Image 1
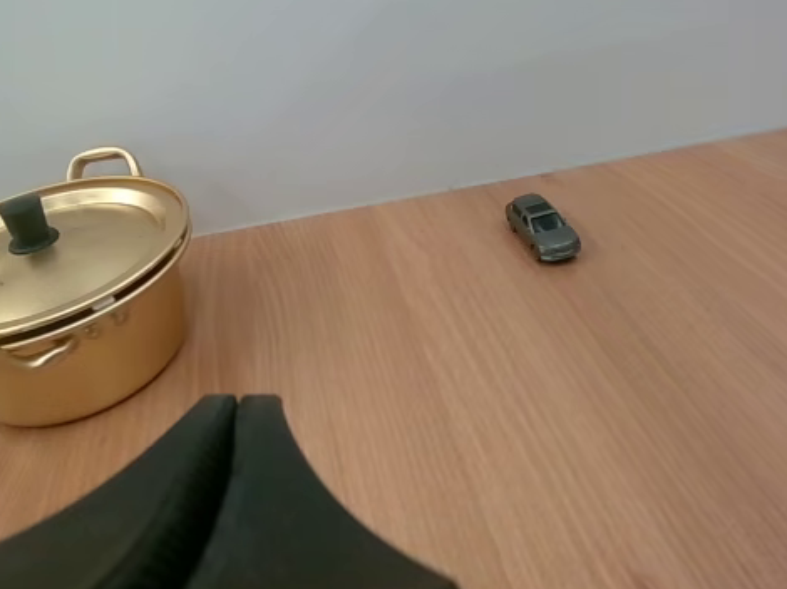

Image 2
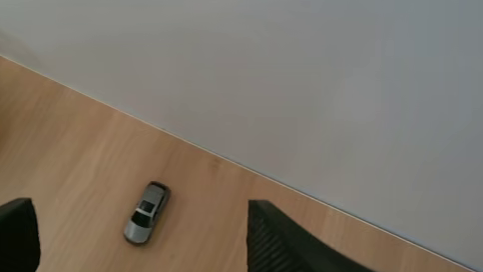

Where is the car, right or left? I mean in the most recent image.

left

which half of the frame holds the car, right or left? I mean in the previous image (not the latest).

right

